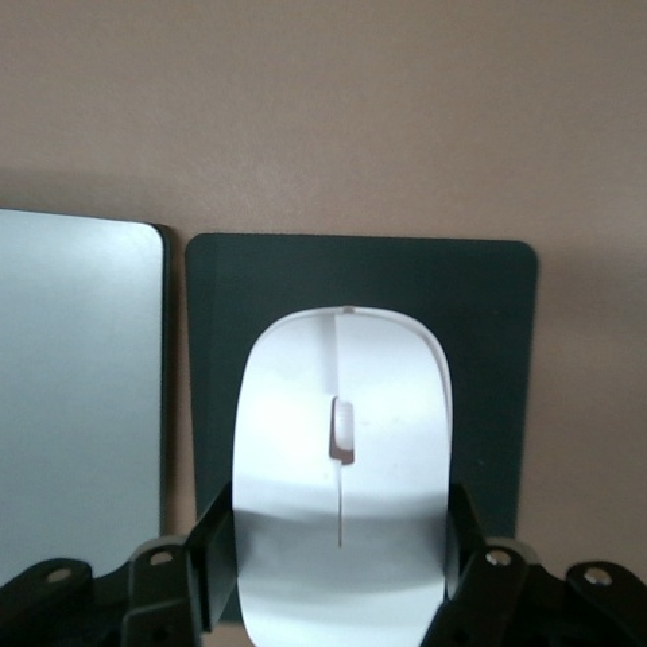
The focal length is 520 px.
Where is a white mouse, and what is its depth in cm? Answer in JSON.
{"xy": [340, 472], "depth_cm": 13.1}
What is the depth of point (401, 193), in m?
0.234
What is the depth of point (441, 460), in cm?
13.4
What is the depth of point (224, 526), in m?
0.133
